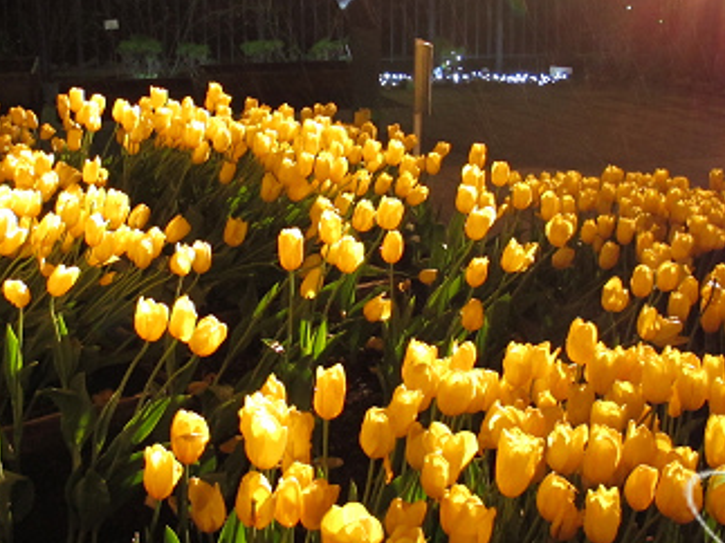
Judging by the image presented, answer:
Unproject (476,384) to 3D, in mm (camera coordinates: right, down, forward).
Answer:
(168, 166, 2043)

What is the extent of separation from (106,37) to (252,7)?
1627 millimetres

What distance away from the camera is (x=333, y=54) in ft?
46.4

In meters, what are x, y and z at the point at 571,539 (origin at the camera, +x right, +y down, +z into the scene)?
(0.31, 0.39, 2.05)

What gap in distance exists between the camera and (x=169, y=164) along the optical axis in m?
4.54

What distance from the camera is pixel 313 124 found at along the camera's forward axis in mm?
4057

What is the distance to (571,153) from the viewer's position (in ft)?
28.6

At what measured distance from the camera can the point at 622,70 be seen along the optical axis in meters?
13.8

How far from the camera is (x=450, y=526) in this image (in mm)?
1737

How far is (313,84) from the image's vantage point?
33.2 ft

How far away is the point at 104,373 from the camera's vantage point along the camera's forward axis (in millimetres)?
3289

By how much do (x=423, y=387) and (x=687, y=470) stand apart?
41 cm

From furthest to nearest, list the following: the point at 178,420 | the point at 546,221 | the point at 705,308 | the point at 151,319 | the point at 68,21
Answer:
the point at 68,21 > the point at 546,221 > the point at 705,308 > the point at 151,319 > the point at 178,420

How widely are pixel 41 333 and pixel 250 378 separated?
50 cm

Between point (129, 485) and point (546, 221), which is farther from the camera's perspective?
point (546, 221)

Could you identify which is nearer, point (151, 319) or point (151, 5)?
point (151, 319)

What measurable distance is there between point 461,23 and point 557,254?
38.5 ft

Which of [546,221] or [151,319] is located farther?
[546,221]

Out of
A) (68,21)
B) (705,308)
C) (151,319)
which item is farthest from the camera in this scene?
(68,21)

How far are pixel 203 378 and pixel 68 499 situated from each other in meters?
0.83

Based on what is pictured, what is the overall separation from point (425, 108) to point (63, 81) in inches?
254

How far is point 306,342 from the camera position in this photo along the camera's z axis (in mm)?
2824

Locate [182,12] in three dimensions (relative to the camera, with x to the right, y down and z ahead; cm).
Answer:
(-195, -282, 1469)
